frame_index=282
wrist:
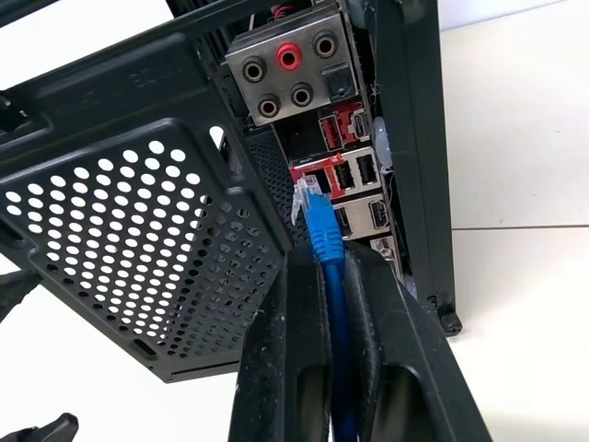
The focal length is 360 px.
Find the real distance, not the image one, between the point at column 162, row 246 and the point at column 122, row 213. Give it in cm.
2.3
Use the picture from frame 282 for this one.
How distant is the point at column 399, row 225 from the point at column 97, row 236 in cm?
13.2
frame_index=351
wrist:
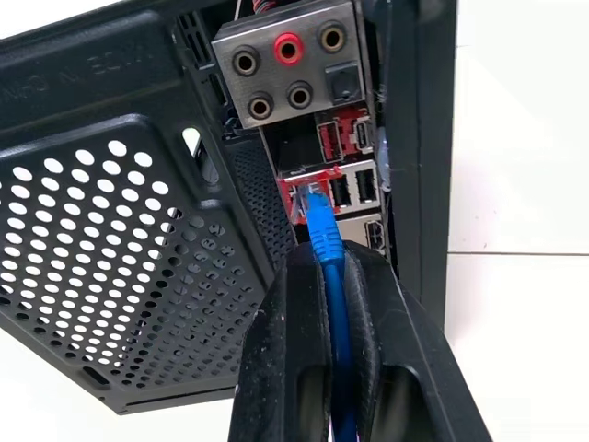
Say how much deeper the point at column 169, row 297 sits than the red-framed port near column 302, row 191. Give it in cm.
3.0
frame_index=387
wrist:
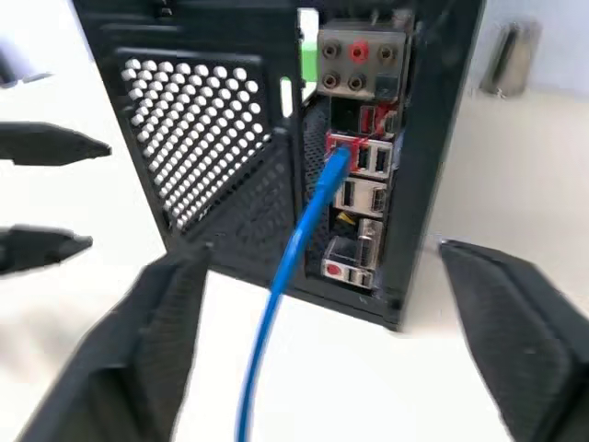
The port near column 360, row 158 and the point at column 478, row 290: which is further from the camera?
port near column 360, row 158
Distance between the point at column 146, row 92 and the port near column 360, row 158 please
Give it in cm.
12.3
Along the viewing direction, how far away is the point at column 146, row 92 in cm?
20.0
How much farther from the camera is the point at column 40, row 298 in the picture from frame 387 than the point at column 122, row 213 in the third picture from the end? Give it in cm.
12.0
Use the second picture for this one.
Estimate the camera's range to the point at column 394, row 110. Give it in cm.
10.4
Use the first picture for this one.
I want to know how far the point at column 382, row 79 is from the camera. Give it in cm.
11.7
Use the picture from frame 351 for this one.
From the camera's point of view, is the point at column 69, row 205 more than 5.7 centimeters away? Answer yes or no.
yes
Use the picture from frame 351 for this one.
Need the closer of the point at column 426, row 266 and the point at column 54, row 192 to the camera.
point at column 54, row 192
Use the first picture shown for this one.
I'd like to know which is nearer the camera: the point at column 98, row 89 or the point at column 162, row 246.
point at column 98, row 89
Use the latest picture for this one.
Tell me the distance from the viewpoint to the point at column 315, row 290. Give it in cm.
25.1
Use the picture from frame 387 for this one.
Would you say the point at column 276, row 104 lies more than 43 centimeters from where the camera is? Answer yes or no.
no
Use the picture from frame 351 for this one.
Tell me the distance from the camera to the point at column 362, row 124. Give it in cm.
10.9
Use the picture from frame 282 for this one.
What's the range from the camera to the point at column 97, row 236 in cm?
15.6
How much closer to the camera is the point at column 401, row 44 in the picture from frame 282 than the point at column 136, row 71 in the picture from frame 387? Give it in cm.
8.4
